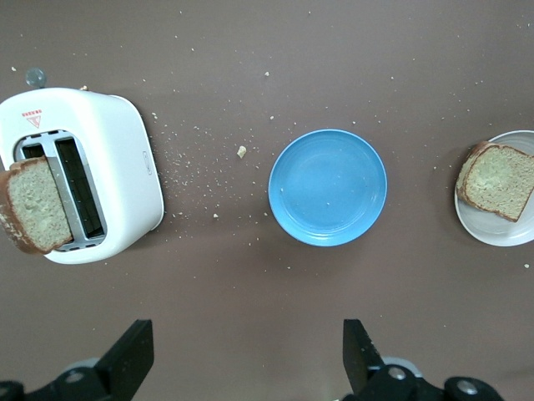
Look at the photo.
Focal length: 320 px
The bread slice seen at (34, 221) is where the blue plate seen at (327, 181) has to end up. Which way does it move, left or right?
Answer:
left
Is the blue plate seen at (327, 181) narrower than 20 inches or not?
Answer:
yep
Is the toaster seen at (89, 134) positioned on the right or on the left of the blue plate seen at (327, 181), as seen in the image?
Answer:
left
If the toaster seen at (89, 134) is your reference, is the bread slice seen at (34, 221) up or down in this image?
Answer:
down
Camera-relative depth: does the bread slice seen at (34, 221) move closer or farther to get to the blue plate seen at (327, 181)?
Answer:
farther
